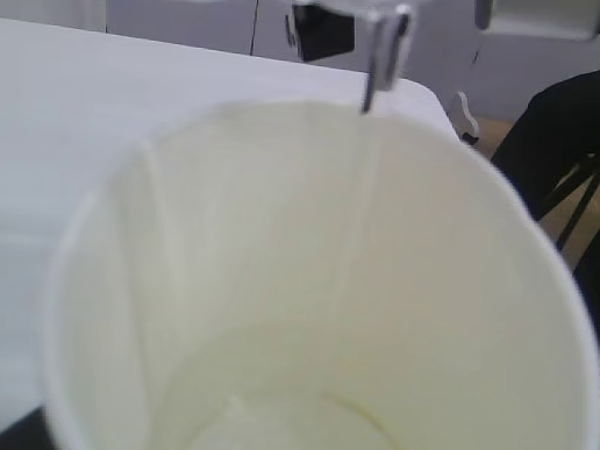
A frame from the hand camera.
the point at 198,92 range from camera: 0.41 metres
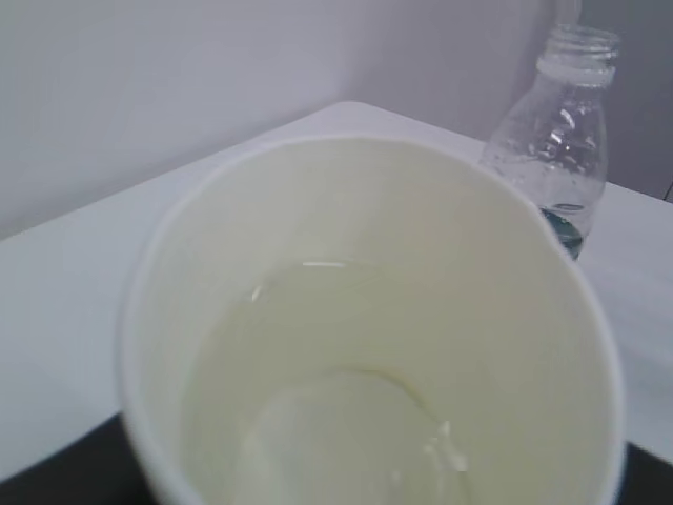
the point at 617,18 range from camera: 1.32 metres
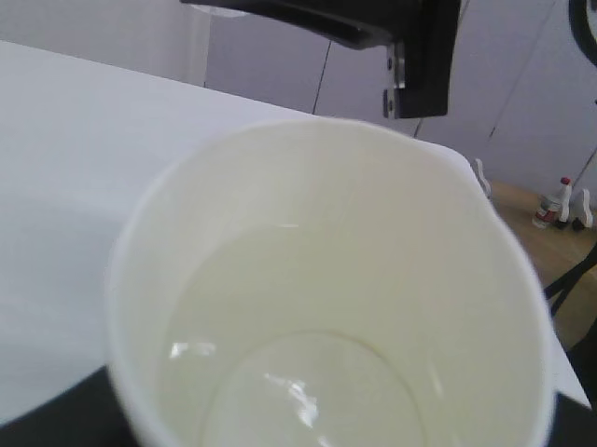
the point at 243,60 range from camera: 1.50 metres
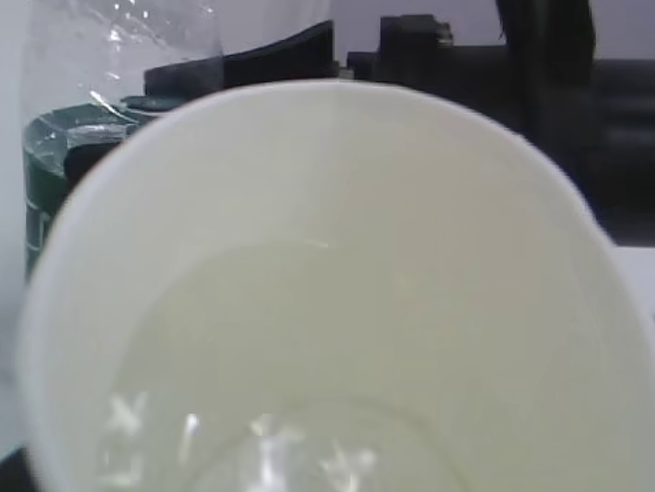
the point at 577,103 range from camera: 0.17 metres
